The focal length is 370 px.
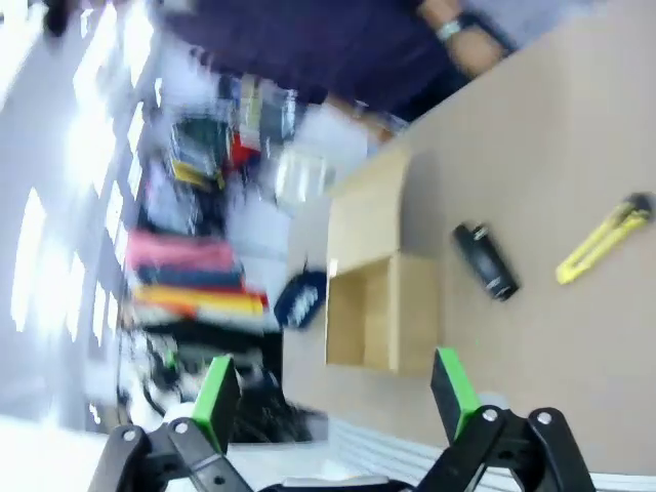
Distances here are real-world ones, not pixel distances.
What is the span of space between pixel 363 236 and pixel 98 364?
18.958 ft

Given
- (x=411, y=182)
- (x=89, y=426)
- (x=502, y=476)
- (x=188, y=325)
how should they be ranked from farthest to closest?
(x=89, y=426) → (x=188, y=325) → (x=411, y=182) → (x=502, y=476)

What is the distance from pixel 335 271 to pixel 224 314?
1.47 m

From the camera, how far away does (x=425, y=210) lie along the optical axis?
0.65 meters

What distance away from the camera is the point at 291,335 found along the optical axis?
3.682 ft

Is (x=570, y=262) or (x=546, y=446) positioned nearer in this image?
(x=546, y=446)

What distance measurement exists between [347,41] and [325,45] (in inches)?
1.78

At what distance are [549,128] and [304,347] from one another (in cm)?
83.3

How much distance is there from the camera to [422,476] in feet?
2.31

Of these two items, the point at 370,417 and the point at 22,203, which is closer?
the point at 370,417

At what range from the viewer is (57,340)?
3.59 metres

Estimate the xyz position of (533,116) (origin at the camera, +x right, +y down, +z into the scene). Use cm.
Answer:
(29.2, -19.5, 44.9)

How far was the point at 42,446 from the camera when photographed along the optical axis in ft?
4.29

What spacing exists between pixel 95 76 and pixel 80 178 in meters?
1.27

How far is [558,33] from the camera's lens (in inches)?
15.88

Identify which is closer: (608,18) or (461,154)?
(608,18)

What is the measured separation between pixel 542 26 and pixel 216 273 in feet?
6.94

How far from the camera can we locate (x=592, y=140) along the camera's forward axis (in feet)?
1.19

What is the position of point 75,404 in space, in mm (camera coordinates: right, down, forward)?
(-3771, 2250, 4305)

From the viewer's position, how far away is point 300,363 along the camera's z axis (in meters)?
1.04

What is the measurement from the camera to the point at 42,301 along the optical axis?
305.4 cm

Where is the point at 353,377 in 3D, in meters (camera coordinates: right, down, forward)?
(0.054, 0.272, 0.782)

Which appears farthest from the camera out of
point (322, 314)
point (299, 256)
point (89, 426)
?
point (89, 426)
